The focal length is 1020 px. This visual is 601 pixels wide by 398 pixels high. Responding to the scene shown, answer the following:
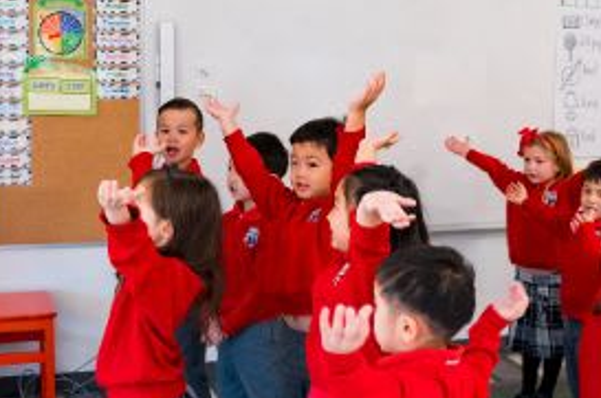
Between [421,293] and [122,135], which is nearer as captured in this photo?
[421,293]

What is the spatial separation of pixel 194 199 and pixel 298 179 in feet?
2.12

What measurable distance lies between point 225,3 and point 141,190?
1980 mm

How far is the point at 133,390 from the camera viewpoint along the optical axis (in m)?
2.21

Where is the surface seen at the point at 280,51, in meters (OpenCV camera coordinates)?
(-0.08, -0.62, 4.26)

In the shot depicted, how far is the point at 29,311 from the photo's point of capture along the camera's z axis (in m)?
3.75

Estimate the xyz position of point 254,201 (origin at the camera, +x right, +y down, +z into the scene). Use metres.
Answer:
(-0.13, 0.00, 3.00)

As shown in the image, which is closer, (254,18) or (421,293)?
(421,293)

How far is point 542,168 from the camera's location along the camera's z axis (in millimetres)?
3762

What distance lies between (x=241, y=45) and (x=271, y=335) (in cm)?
163

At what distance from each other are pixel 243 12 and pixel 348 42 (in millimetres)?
487

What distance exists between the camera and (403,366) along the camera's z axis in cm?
167

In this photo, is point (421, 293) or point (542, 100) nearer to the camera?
point (421, 293)

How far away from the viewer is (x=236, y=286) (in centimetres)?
299

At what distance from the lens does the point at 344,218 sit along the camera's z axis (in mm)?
2253

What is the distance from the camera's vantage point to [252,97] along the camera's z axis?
424 centimetres

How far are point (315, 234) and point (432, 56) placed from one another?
1.88m

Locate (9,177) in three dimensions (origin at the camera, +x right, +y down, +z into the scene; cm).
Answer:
(-112, -9, 403)

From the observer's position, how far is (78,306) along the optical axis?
4.21 metres

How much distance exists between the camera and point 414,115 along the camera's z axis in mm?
4510

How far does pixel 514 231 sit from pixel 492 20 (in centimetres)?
117
